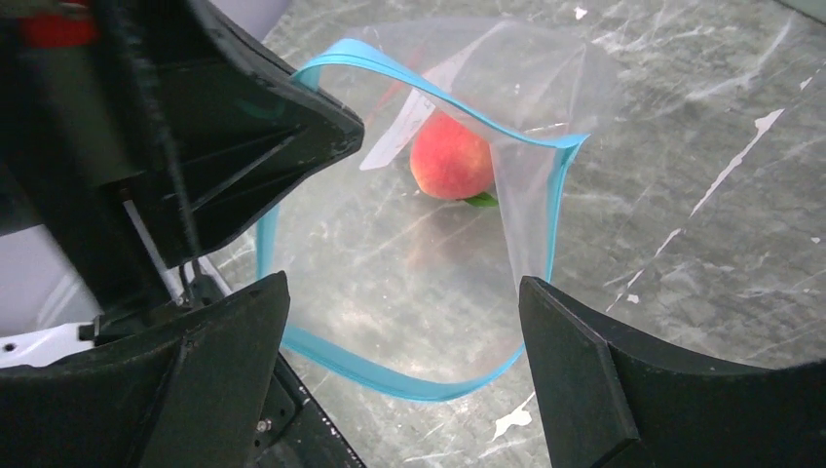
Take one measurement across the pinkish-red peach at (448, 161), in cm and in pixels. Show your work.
Physical span ≈ 7.0 cm
Opposite edges: (415, 140), (489, 187)
Apparent span = √((489 − 415)² + (187 − 140)²) = 88 px
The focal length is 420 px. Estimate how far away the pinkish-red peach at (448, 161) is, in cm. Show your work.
Depth = focal length × physical span / apparent span = 420 × 7.0 / 88 = 33.4 cm
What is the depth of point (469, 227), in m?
0.38
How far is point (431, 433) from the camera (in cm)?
35.0
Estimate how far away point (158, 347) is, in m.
0.08
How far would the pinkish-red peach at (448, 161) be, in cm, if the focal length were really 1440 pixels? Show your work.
Depth = focal length × physical span / apparent span = 1440 × 7.0 / 88 = 114.5 cm
